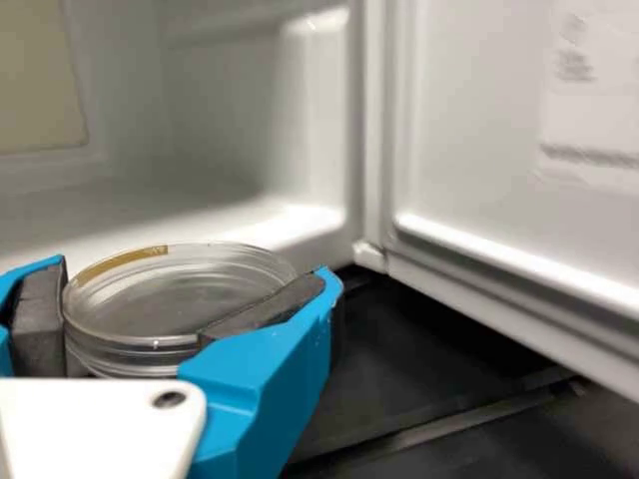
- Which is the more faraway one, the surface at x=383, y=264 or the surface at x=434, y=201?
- Looks like the surface at x=383, y=264.
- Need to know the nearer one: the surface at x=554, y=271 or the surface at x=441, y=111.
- It's the surface at x=554, y=271.
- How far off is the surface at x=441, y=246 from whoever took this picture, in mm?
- 250 mm from the camera.
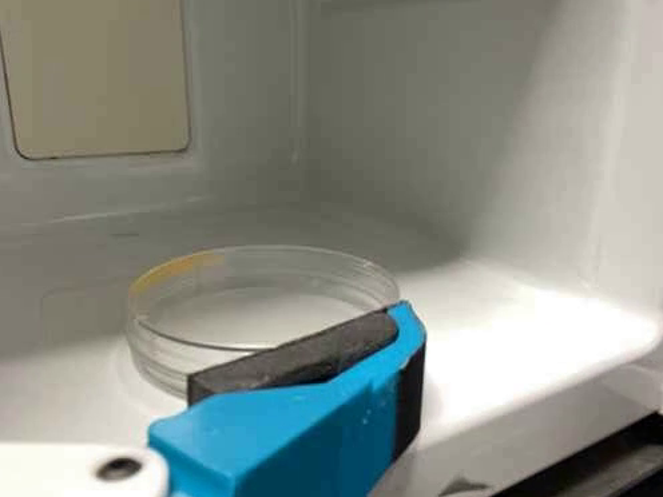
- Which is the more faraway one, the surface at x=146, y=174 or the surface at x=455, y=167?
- Looks like the surface at x=146, y=174.
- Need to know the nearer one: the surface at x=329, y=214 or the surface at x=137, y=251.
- It's the surface at x=137, y=251.
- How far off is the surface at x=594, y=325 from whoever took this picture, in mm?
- 228 mm from the camera.
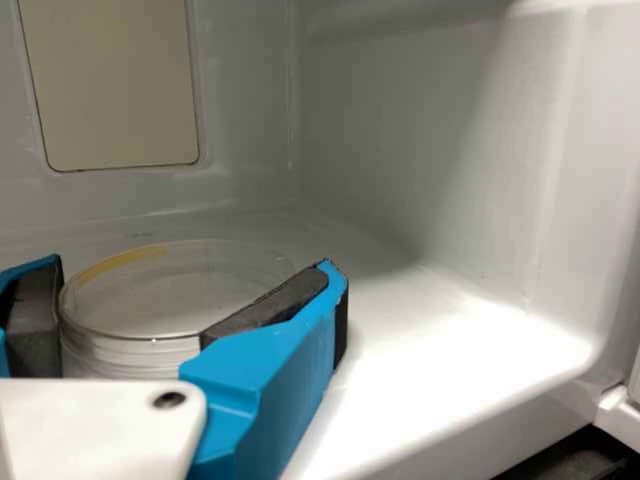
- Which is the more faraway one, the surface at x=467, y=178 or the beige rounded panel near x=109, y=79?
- Looks like the beige rounded panel near x=109, y=79.
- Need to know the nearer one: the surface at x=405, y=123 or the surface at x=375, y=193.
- It's the surface at x=405, y=123.
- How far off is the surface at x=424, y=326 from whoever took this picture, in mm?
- 189 mm from the camera.
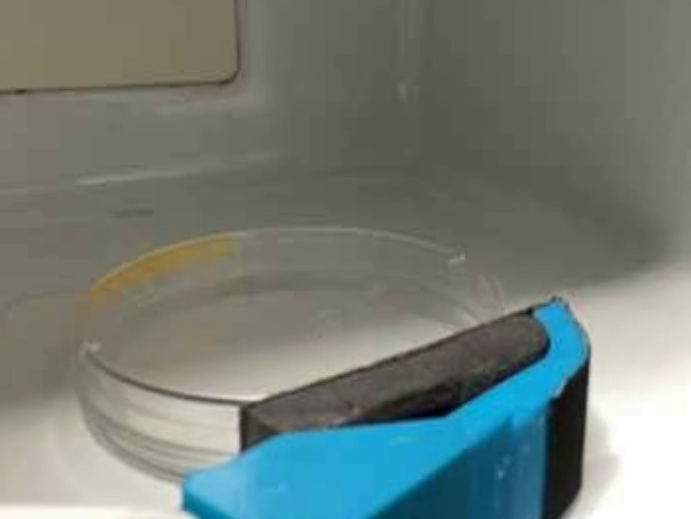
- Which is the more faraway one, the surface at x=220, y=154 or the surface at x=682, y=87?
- Looks like the surface at x=220, y=154.
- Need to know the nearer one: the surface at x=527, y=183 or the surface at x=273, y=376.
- It's the surface at x=273, y=376.
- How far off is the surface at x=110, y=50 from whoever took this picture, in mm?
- 331 mm from the camera.
